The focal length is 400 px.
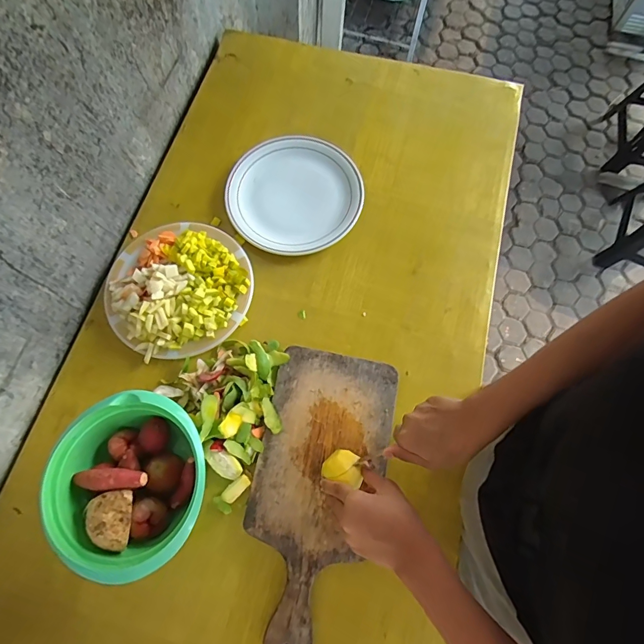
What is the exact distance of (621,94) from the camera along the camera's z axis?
1864 mm

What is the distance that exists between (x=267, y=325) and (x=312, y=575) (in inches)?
13.23

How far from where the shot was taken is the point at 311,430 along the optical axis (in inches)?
21.18

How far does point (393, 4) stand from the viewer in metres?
1.974

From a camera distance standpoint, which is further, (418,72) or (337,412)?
(418,72)

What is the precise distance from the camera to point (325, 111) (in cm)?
74.5

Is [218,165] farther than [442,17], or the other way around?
[442,17]

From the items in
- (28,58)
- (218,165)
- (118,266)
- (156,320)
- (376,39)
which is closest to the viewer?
(28,58)

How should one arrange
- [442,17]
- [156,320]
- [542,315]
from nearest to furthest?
[156,320]
[542,315]
[442,17]

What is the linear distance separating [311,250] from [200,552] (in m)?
0.455

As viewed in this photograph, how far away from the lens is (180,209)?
26.91 inches

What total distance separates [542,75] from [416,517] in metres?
2.279

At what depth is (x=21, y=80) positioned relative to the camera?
42.8cm

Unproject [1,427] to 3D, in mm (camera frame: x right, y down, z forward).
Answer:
(-420, 138, 520)

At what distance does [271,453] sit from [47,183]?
444 millimetres

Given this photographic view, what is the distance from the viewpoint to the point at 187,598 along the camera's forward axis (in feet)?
1.614

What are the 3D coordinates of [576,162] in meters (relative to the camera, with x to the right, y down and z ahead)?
(1.128, -0.705, 1.760)

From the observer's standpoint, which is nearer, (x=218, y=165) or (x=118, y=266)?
(x=118, y=266)

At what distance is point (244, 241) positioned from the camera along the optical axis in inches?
25.33

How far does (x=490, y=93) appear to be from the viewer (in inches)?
30.03

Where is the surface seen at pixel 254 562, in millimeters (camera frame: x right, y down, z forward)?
(-85, 306, 504)

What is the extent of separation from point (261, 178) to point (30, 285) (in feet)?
1.224

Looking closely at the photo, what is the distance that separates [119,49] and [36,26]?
147mm
